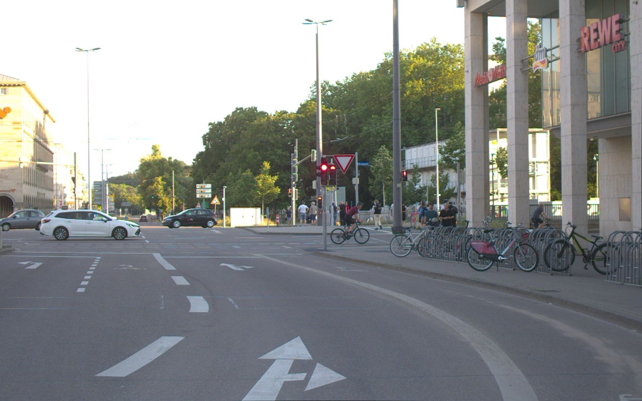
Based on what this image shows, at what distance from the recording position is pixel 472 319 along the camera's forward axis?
48.1 feet

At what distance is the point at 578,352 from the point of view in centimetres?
1132

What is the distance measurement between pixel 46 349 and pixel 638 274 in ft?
42.9

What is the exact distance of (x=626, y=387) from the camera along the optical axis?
9071 mm

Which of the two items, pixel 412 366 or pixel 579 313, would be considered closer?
pixel 412 366

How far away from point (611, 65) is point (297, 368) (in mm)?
33006

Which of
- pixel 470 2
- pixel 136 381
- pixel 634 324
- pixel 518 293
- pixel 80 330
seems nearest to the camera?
pixel 136 381

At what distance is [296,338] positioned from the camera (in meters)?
12.3

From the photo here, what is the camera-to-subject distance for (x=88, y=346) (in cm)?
1131

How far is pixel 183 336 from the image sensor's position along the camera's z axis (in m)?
12.4

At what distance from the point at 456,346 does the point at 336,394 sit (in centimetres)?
339

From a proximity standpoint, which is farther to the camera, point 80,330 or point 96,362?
point 80,330

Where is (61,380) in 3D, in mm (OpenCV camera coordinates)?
(-2034, 1449, 9061)

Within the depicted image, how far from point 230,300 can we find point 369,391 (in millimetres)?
8754

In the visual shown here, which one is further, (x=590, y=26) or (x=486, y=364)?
(x=590, y=26)

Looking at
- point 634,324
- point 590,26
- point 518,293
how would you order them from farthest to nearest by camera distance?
point 590,26 > point 518,293 > point 634,324

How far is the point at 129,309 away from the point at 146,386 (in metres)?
6.80

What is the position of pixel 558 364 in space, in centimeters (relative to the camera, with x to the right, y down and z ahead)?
(218, 152, 1042)

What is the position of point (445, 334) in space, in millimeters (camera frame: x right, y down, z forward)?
(1421, 1538, 12829)

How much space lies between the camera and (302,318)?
570 inches

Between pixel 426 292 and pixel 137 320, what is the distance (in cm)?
705

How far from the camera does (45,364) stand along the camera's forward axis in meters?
10.00

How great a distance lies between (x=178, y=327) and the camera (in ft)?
43.3
